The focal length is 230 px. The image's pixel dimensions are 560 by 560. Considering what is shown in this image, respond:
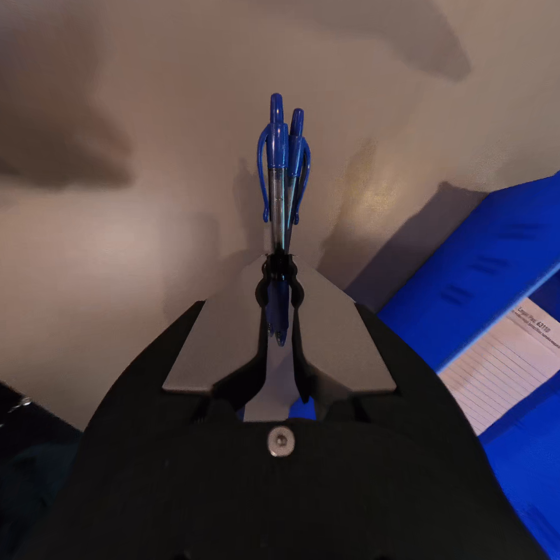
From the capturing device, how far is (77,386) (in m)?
0.252

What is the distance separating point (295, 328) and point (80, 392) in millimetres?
297

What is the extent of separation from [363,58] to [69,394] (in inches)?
16.22

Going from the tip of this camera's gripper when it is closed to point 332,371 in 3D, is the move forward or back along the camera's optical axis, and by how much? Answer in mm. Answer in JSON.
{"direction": "back", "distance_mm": 84}

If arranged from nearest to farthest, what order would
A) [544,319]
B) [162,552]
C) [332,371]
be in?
[162,552]
[332,371]
[544,319]

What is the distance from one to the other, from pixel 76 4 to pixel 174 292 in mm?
219

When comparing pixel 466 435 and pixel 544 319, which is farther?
pixel 544 319

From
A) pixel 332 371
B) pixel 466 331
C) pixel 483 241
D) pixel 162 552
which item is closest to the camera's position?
pixel 162 552

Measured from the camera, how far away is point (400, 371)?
0.225 feet

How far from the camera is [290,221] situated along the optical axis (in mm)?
142

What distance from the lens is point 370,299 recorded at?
0.698 feet

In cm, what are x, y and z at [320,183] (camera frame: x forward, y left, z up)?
(19.0, -3.3, 7.8)

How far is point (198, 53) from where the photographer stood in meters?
0.171

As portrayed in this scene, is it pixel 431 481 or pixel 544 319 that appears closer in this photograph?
pixel 431 481

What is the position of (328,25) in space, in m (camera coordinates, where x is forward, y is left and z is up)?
(0.163, -0.034, 0.177)

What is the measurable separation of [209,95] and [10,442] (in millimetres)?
522

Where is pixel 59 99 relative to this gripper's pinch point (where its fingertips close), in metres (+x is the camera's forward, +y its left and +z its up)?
(0.030, 0.171, 0.126)

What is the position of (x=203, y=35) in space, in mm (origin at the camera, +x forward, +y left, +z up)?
(168, 55, 175)

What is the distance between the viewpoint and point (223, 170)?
0.191 m

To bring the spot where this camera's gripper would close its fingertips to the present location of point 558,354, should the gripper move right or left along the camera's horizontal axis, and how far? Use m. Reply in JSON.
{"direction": "right", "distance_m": 0.247}

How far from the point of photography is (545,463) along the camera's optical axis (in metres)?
0.203

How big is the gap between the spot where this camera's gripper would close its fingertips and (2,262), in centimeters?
26.7

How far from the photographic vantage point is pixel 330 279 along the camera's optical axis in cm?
21.0

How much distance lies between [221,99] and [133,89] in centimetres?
6.8

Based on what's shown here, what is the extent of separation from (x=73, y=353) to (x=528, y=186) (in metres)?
0.403

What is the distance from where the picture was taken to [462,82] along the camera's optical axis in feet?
0.552

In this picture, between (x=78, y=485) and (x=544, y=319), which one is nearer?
(x=78, y=485)
